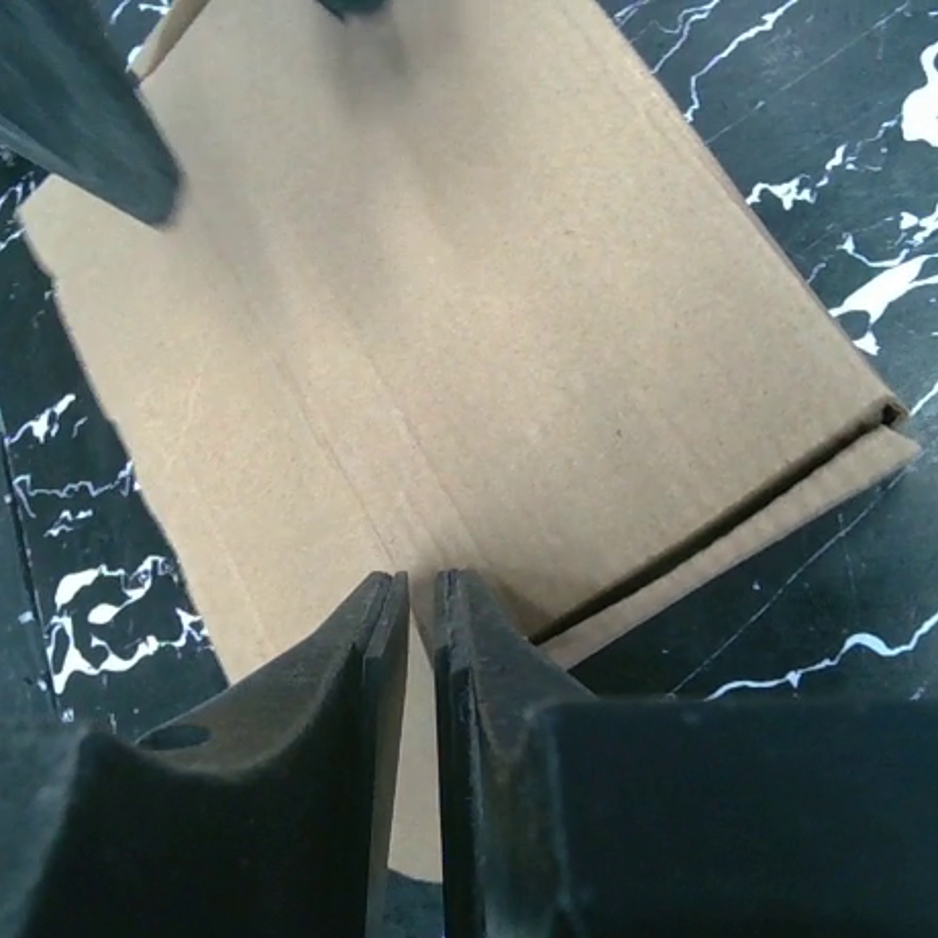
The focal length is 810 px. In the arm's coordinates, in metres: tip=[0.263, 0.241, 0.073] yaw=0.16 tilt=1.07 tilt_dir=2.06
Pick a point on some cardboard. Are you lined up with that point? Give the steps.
Cardboard: at (461, 315)
Going straight down, the gripper lands at: (431, 586)
Offset right in the image ~ 0.008 m
Offset up in the image ~ 0.051 m
Image right, in the arm's axes = (cos(yaw), sin(yaw)) = (cos(0.16), sin(0.16)) = (0.987, 0.159)
Image up, in the arm's axes = (-sin(yaw), cos(yaw)) = (-0.159, 0.987)
Move = offset right * image right + offset up * image up = 0.008 * (0.987, 0.159) + 0.051 * (-0.159, 0.987) = (0.000, 0.052) m
Goal = tip + move = (0.263, 0.241) + (0.000, 0.052) = (0.263, 0.293) m
Length of the move = sqrt(0.000**2 + 0.052**2) = 0.052 m
Lined up (within 0.02 m)? 0.052 >= 0.02, so no
